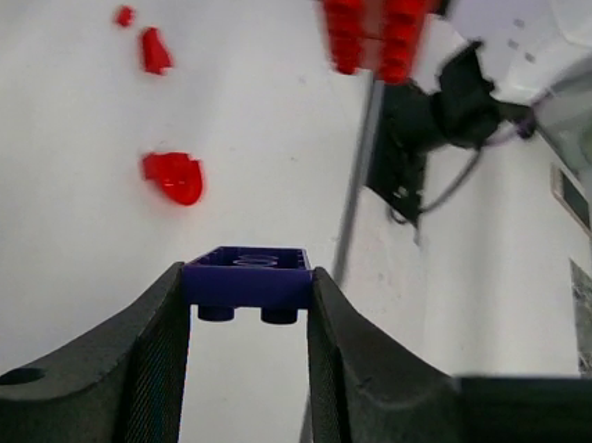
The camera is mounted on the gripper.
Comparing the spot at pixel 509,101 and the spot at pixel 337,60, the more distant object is the spot at pixel 509,101.
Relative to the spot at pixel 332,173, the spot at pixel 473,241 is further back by 17 cm.
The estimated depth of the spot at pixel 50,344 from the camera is 31 cm.
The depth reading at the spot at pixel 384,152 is 60 cm.
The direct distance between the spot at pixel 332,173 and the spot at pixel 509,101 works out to 18 cm.
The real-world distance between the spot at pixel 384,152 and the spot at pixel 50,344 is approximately 40 cm.
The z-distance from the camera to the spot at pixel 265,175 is 48 cm.
